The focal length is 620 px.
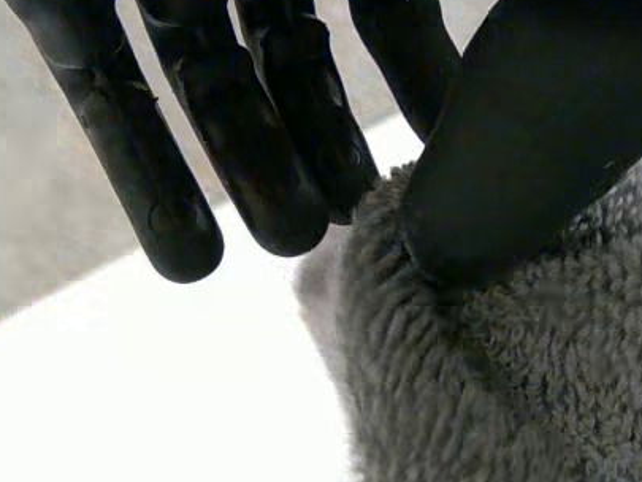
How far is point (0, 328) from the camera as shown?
2.194 feet

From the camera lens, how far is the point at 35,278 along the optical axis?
0.699 m

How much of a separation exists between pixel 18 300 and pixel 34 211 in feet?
0.328

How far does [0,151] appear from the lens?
0.662 meters

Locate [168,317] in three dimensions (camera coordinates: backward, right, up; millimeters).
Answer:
(-558, -134, -68)

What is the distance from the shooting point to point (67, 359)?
0.553m

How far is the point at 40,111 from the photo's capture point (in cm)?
66.8

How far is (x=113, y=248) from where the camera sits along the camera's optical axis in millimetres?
723

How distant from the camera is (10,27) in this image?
0.643 m

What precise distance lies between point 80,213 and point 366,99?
37.1cm

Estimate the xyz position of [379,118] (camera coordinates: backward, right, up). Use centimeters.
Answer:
(-81.3, 7.7, 16.0)

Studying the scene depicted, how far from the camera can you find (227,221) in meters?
0.702

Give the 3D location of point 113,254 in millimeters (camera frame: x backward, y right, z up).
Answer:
(-724, -235, -16)

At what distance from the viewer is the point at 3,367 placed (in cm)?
58.4
